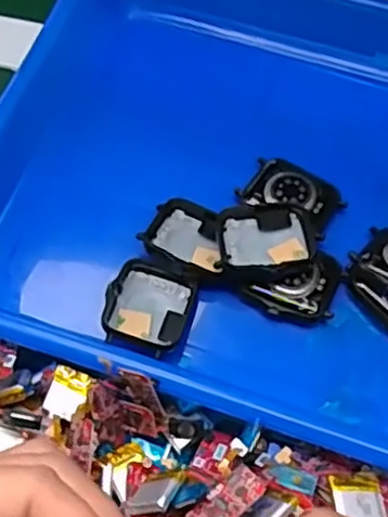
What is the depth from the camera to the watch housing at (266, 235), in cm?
32.7
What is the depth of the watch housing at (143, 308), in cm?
32.0
